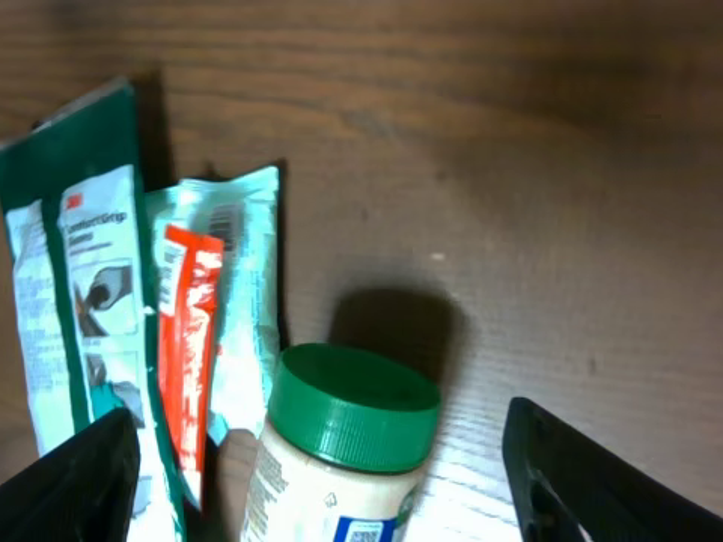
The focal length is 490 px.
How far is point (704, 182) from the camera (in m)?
0.175
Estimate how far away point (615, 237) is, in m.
0.187
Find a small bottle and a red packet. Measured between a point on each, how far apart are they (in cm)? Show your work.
Small bottle: pixel (354, 407), depth ≈ 16.3 cm
Red packet: pixel (190, 258), depth ≈ 21.5 cm
Difference across the image ≈ 8.5 cm
Depth difference = 21.5 - 16.3 = 5.2 cm
Distance = √(difference across the image² + depth difference²) = √(8.5² + 5.2²) = 10.0 cm
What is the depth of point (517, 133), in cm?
19.8
